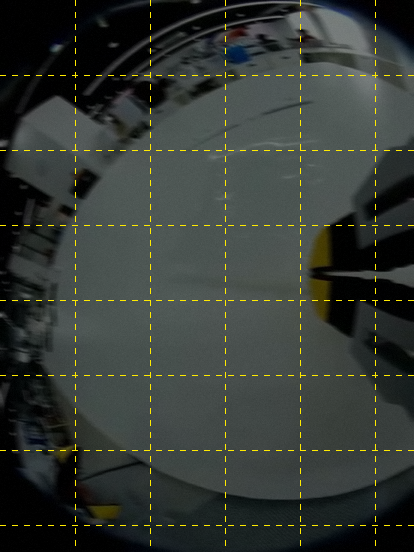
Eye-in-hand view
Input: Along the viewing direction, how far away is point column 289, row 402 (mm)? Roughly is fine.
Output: 114
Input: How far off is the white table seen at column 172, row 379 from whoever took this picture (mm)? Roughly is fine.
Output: 172
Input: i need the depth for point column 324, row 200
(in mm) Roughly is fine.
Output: 150
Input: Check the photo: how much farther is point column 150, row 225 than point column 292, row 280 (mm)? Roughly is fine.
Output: 135
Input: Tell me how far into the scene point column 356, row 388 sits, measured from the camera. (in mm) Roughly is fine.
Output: 91
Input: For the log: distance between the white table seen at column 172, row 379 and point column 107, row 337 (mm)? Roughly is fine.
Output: 167
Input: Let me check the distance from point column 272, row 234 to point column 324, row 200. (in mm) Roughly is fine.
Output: 67
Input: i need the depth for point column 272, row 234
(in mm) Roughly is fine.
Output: 169
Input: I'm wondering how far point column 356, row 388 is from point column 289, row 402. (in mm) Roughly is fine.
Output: 57
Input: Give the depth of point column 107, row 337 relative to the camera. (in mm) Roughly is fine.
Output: 257
